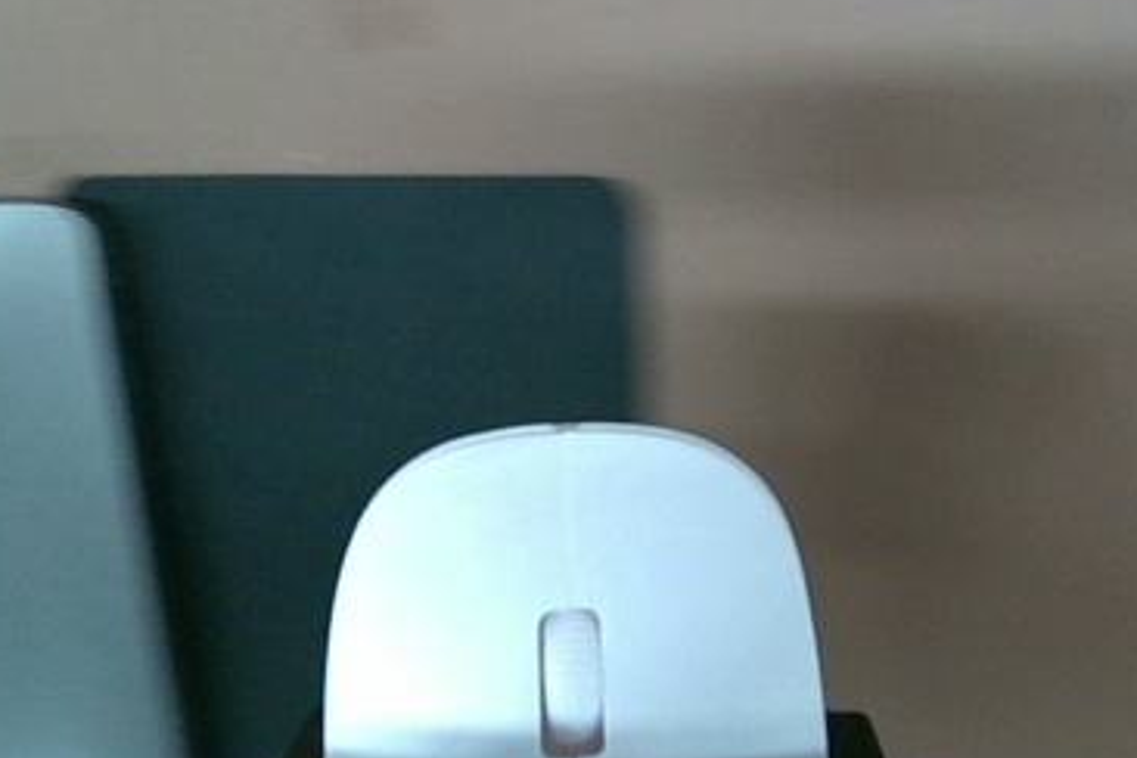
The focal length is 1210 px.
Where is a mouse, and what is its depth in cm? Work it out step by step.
Pixel: (570, 719)
Opposite edges: (324, 733), (824, 733)
Apparent size = 824 - 324 = 500 px
Physical size: about 5.7 cm
Distance from the camera = focal length * physical size / apparent size = 1210 * 5.7 / 500 = 13.8 cm
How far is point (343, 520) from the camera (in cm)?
33.3
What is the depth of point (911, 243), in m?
0.283
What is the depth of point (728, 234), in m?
0.291
